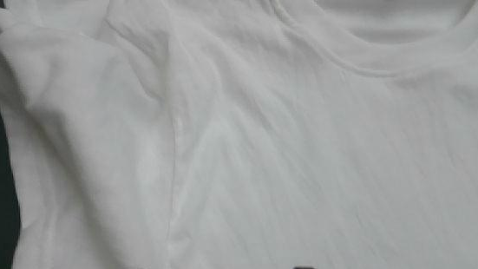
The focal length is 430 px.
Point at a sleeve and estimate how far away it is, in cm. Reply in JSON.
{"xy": [82, 100], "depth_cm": 21.6}
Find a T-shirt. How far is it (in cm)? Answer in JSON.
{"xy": [213, 147], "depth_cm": 26.5}
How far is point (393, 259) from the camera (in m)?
0.262
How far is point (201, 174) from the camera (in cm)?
25.9
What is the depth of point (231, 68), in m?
0.281
